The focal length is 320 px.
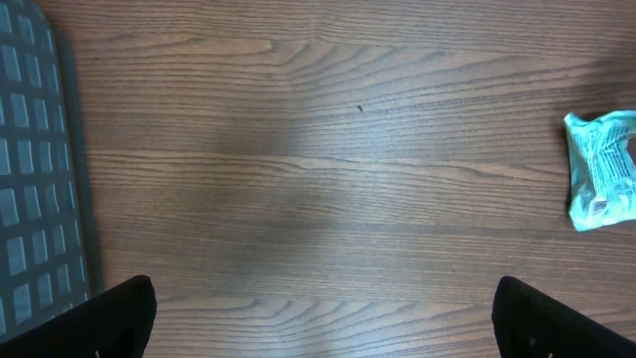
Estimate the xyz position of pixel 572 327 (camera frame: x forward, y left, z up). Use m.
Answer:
(0.066, -0.053, -0.031)

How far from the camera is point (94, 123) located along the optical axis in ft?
1.13

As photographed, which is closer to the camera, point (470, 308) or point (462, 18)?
point (462, 18)

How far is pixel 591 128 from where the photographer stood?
0.33m

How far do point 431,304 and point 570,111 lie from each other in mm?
266

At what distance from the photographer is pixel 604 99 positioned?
355 mm

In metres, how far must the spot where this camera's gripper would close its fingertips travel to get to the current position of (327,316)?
0.30

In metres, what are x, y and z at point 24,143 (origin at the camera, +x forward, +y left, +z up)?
(0.264, 0.244, 0.030)

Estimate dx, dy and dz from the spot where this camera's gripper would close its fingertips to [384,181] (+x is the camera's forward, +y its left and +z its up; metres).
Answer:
(0.261, -0.072, 0.032)

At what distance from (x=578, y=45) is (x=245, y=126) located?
0.37 metres

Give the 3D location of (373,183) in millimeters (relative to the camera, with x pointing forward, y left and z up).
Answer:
(356, -59, -4)

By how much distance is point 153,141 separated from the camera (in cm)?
34.8

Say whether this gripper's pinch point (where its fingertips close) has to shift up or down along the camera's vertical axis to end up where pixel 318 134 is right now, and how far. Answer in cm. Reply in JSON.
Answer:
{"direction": "up", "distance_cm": 8.3}

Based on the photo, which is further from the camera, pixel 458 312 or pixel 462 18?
pixel 458 312

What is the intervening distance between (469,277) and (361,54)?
0.912ft

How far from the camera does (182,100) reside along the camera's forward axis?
34.5 centimetres

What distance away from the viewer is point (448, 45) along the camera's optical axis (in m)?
0.35

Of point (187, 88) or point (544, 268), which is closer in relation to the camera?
point (187, 88)

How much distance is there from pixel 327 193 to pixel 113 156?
9.30 inches

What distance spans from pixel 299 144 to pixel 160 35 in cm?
18.7

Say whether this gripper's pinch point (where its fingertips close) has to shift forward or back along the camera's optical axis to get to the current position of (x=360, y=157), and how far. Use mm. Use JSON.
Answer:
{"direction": "forward", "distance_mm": 258}

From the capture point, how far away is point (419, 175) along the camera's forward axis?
1.170ft

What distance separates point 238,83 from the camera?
0.34 metres

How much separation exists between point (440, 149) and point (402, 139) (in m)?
0.04

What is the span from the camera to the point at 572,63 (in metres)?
0.35
